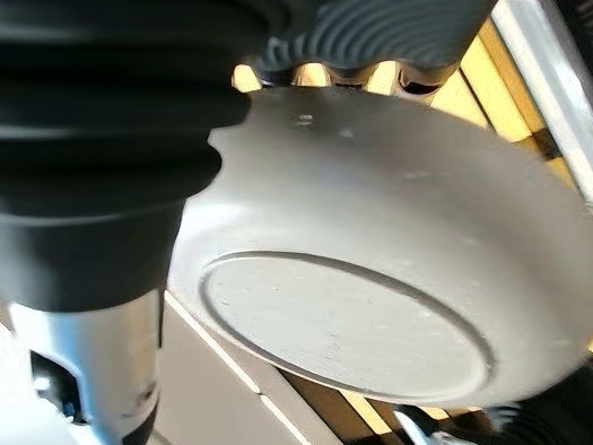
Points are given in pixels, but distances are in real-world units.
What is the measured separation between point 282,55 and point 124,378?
80 millimetres

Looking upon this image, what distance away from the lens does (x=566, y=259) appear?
9.7 cm

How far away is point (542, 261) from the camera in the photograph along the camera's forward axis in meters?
0.094

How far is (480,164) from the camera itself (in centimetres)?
9.1

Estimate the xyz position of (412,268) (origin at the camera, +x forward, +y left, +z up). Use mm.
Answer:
(94, -31, -12)

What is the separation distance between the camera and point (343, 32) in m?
0.080

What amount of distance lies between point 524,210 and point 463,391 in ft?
0.296

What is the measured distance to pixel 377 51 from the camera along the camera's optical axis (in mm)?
85

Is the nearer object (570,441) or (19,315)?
(19,315)

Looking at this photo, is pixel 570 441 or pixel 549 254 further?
pixel 570 441

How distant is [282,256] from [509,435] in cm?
20.8

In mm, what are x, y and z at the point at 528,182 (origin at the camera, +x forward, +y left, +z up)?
(93, -58, 10)

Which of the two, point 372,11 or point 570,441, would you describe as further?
point 570,441

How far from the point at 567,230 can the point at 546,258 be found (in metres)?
0.010

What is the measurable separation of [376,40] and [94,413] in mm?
99

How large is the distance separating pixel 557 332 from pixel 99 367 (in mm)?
122

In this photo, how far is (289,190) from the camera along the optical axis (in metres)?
0.094

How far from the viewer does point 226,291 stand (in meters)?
0.134

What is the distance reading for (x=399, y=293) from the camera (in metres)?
0.101

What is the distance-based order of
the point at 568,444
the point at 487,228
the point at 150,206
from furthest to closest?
the point at 568,444 > the point at 487,228 > the point at 150,206

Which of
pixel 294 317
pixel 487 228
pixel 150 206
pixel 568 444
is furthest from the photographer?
pixel 568 444

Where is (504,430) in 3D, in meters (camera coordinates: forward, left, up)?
(0.214, -0.130, -0.130)

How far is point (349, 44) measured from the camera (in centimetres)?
8.4
